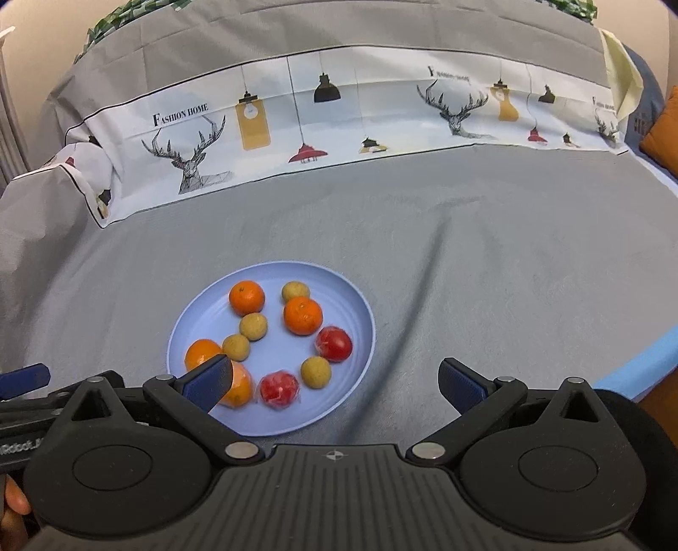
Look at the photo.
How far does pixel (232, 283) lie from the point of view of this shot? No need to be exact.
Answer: Roughly 35 centimeters from the viewpoint.
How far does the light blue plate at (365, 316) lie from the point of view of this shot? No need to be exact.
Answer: Roughly 30 centimeters from the viewpoint.
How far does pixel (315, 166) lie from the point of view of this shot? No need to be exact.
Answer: Roughly 59 centimeters from the viewpoint.
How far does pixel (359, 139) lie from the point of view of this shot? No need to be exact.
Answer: Roughly 64 centimeters from the viewpoint.
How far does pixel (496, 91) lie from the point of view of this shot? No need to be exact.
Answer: Roughly 61 centimeters from the viewpoint.
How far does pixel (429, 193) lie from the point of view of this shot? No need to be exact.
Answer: Roughly 48 centimeters from the viewpoint.
